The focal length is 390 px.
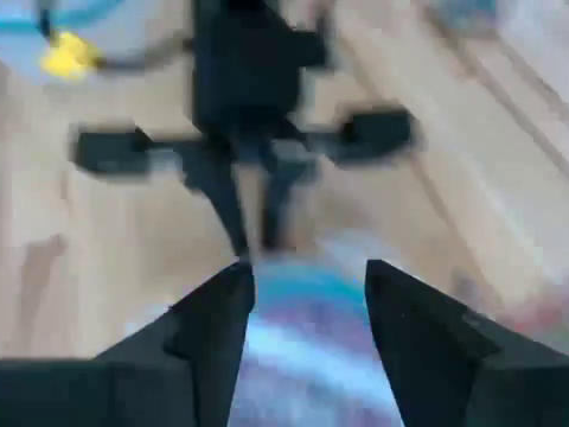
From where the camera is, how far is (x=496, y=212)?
0.949ft

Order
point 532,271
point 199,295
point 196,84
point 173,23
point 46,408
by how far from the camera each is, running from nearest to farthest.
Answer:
point 46,408, point 199,295, point 196,84, point 532,271, point 173,23

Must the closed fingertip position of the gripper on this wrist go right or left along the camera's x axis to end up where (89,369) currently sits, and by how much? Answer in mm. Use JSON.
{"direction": "left", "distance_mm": 26}

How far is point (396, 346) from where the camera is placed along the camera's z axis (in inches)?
3.41

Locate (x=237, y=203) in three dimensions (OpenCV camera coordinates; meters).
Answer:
(-0.027, -0.006, 0.217)

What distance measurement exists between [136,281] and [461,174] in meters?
0.255

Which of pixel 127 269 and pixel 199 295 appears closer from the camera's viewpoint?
pixel 199 295

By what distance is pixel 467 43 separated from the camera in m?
0.379

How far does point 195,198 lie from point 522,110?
290mm

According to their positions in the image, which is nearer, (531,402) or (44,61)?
(531,402)

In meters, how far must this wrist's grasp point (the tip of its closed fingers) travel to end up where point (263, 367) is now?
0.147

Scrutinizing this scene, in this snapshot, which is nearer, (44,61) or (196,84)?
(196,84)

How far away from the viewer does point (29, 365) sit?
35mm

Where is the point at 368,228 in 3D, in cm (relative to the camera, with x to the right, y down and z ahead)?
(6.0, 1.1, 28.1)

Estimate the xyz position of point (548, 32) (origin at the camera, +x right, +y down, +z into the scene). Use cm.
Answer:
(26.5, -18.2, 38.8)

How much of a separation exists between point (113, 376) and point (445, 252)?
0.272 metres

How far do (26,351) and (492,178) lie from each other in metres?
0.348

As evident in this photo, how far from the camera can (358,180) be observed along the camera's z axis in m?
0.299

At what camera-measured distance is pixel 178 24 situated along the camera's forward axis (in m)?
0.378

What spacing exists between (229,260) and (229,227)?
2.13 inches

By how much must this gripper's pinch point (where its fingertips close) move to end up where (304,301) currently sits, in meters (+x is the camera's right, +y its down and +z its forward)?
(0.004, 0.039, 0.144)

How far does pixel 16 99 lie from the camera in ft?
1.059

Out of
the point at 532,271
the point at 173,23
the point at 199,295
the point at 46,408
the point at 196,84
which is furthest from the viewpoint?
the point at 173,23

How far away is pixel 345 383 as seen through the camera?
23.2 centimetres

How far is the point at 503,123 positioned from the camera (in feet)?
1.083

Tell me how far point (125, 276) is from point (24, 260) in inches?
2.81

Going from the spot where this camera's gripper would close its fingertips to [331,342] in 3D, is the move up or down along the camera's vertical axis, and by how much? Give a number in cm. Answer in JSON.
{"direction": "down", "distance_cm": 6.2}
